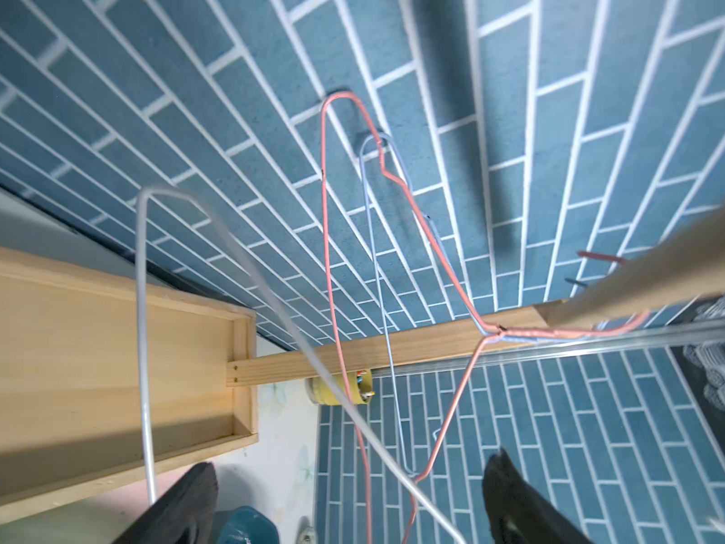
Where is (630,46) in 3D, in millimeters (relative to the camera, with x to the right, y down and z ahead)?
(196, -155, 246)

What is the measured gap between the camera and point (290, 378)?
0.506 metres

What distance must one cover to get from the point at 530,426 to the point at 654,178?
21.93 inches

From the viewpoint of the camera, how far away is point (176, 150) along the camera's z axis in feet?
0.990

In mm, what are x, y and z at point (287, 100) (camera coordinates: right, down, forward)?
(-65, -137, 269)

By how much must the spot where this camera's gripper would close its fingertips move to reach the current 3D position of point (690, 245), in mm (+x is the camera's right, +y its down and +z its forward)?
(145, -66, 48)

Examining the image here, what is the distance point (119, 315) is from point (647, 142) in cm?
64.2

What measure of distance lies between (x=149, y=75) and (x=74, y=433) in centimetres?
37.6

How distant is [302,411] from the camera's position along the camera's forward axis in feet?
2.525

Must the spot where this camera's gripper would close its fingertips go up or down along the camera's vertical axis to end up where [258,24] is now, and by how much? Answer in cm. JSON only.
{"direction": "up", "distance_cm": 22.2}

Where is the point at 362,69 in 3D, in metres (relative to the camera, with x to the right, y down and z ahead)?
(-0.001, -0.150, 0.254)

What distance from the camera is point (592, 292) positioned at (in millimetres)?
244

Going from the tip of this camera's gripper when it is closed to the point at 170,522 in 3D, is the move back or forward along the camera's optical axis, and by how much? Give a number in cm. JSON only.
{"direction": "back", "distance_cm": 3.0}

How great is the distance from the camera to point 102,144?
29.3 cm

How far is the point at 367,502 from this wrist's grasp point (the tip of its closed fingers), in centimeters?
79.1

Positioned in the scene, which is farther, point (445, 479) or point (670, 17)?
point (445, 479)

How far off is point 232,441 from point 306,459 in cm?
33.1

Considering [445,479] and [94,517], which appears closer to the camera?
[94,517]

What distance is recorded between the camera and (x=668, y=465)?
1.954 ft

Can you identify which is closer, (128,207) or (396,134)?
(396,134)

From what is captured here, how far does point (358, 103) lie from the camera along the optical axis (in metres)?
0.271

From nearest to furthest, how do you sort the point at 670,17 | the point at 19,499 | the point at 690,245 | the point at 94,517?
the point at 690,245
the point at 670,17
the point at 19,499
the point at 94,517

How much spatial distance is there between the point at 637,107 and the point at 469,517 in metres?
0.749

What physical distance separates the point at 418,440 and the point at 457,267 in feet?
1.640

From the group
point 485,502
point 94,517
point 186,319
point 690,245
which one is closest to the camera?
point 485,502

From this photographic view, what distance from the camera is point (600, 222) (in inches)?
15.99

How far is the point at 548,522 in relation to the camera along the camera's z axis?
6.5 cm
